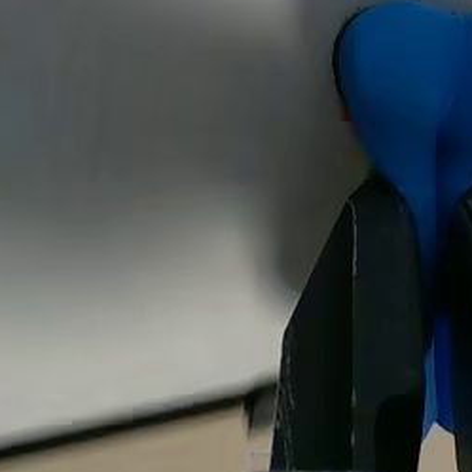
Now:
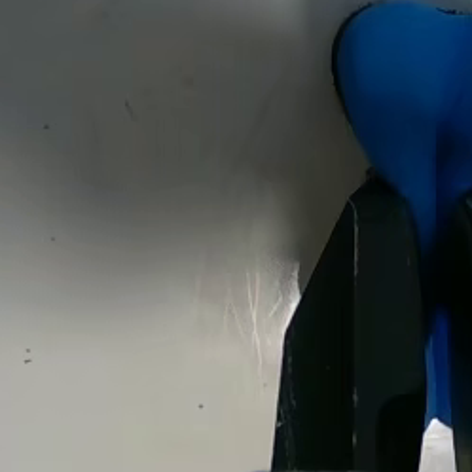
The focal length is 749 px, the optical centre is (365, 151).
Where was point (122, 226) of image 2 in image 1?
out of view
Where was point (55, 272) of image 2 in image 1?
out of view
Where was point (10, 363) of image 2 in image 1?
out of view
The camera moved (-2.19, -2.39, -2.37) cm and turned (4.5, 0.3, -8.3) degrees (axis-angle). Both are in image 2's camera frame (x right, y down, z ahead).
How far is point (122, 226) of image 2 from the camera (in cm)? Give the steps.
Same point in image 1: out of view, so can't triangulate
Depth ~ 12.7 cm
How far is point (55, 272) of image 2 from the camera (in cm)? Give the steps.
Same point in image 1: out of view, so can't triangulate
Depth ~ 12.6 cm
